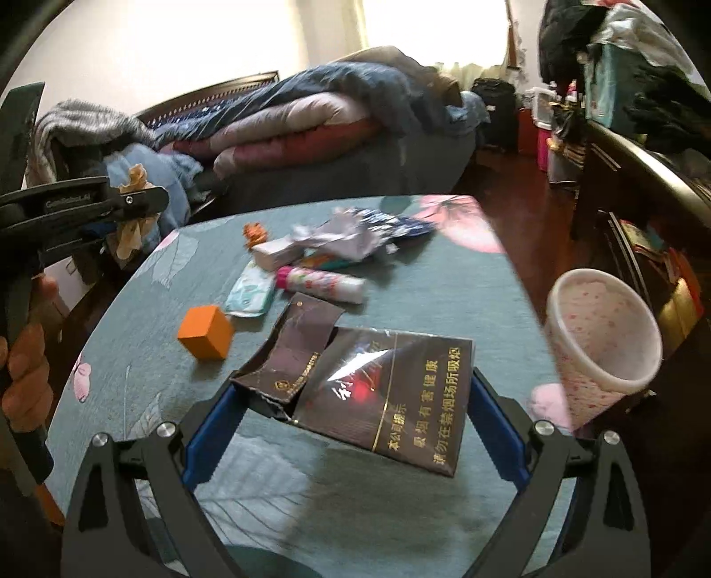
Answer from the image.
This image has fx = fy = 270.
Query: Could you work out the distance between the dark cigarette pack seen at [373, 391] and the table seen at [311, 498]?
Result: 10.1cm
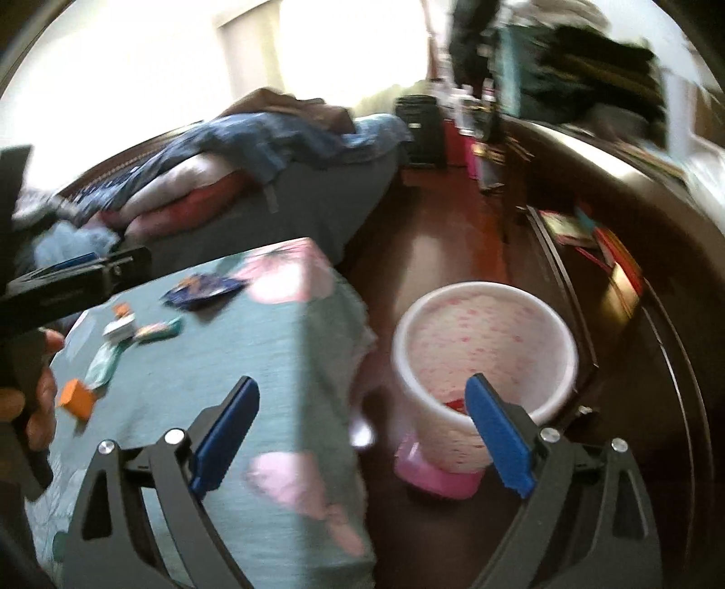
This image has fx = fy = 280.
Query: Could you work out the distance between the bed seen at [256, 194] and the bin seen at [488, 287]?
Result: 55.0cm
